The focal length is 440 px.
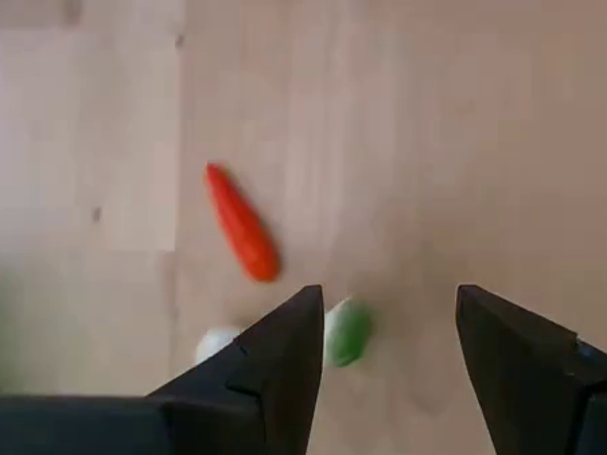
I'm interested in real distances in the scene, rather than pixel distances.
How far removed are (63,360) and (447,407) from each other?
6.70 inches

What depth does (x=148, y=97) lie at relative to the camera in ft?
0.656

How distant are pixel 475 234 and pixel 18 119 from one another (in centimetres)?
20.8

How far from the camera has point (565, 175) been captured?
0.171 metres

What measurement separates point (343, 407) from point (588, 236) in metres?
0.126

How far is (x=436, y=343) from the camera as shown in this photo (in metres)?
0.179

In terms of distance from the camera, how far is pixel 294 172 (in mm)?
189

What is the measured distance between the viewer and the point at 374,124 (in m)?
0.184

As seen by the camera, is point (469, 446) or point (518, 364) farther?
point (469, 446)

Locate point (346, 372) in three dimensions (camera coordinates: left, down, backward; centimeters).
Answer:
(-1.9, 6.2, -18.4)

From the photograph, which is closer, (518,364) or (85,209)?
(518,364)

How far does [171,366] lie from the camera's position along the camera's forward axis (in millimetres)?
196

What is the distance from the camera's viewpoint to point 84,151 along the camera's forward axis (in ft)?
0.670

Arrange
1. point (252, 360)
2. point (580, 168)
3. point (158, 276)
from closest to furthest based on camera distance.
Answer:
1. point (252, 360)
2. point (580, 168)
3. point (158, 276)

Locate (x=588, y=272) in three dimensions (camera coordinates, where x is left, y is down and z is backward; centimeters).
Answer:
(-11.9, 1.9, -16.9)

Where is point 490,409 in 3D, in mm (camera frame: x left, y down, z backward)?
(-38, 37, -83)

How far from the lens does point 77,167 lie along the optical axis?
0.671ft

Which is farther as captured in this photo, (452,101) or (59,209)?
(59,209)

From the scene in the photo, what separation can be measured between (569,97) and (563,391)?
0.511 ft

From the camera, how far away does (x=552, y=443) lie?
2.41 inches

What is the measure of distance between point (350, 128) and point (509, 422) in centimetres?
13.6

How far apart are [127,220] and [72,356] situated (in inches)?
2.59

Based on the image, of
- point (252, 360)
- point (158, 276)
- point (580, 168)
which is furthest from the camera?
point (158, 276)
